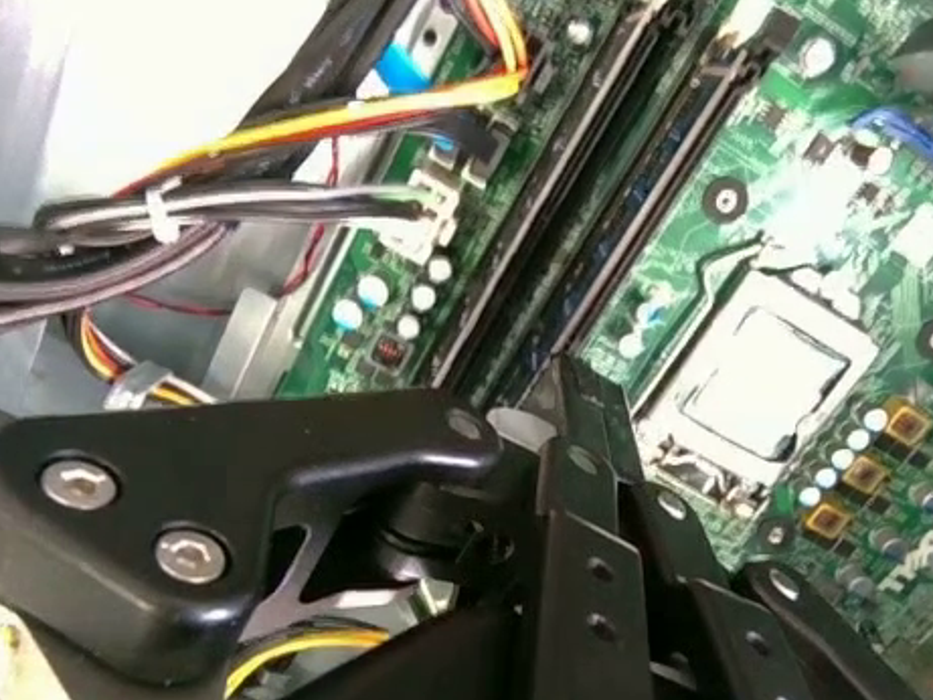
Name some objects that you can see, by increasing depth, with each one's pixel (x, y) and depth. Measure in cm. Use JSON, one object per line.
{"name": "yellow wire", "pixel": [488, 90], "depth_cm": 16.7}
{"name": "yellow wire", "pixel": [351, 638], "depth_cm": 23.1}

